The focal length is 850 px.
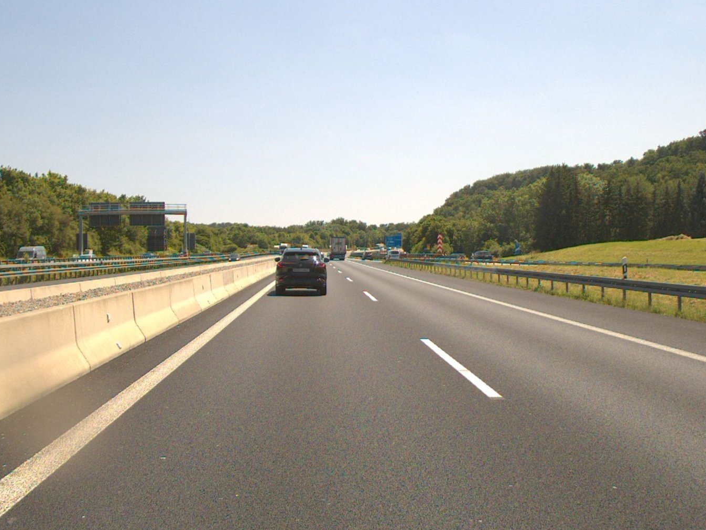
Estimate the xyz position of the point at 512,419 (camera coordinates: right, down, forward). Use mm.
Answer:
(1467, 1349, 7819)

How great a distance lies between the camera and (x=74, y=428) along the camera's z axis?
7.18 meters

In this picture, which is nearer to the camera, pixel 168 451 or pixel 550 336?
pixel 168 451

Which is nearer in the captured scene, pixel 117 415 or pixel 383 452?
pixel 383 452

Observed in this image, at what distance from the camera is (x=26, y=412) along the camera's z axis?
7.79 metres

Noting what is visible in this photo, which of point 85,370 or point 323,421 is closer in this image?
point 323,421

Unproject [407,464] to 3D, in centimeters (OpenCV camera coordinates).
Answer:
(39, 136, 612)

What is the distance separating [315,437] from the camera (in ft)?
22.8

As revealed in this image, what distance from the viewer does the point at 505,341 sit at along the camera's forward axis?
14494 millimetres

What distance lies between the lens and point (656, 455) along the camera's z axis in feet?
21.2

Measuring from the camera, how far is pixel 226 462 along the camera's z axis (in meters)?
6.11

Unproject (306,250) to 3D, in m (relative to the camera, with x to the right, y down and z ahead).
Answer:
(-1.55, -0.46, 28.31)

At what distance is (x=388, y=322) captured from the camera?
1820 cm

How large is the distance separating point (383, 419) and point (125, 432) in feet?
7.62

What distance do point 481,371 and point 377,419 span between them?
3.56 m

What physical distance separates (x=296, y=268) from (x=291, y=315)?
8527 millimetres

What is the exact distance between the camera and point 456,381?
1003 cm

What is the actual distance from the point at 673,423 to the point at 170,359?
6766 mm

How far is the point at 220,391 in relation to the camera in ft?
30.5

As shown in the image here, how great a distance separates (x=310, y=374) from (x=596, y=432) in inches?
164

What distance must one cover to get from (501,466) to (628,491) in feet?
3.28

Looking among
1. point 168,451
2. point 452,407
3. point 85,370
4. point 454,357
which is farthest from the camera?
point 454,357

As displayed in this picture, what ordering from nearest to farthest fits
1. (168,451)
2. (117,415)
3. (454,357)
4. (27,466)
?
(27,466), (168,451), (117,415), (454,357)
